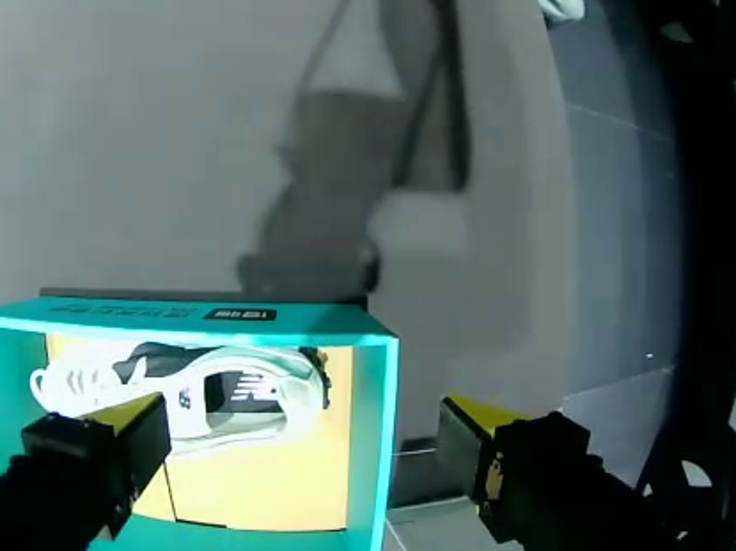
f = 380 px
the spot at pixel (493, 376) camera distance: 0.417 meters
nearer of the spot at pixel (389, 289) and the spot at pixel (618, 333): the spot at pixel (389, 289)
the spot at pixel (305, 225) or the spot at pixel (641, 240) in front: the spot at pixel (305, 225)
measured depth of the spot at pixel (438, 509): 0.393 meters
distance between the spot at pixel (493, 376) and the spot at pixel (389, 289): 0.169 meters
